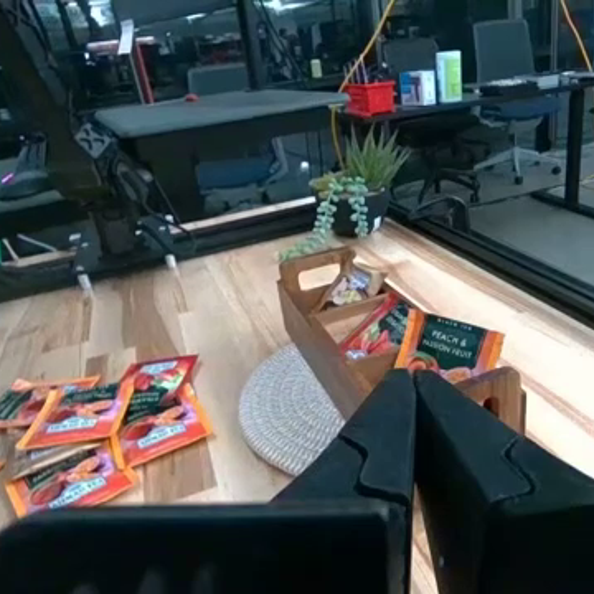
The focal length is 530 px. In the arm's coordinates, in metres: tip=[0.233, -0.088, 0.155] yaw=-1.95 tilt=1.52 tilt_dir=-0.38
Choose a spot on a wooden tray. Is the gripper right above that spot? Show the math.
Wooden tray: pixel (348, 378)
Going straight down, the gripper lands: below the image
Gap right in the image ≈ -0.038 m
Gap up in the image ≈ 0.197 m
Image right, in the arm's axes = (cos(yaw), sin(yaw)) = (cos(-1.95), sin(-1.95)) = (-0.370, -0.929)
Image up, in the arm's axes = (-sin(yaw), cos(yaw)) = (0.929, -0.370)
Move = gap right × image right + gap up × image up = -0.038 × (-0.370, -0.929) + 0.197 × (0.929, -0.370) = (0.197, -0.038) m
Target = tip + move = (0.233, -0.088) + (0.197, -0.038) = (0.430, -0.126) m
Length of the move = √(0.197² + (-0.038)²) = 0.201 m
Lined up (within 0.02 m)? 0.201 ≥ 0.02, so no
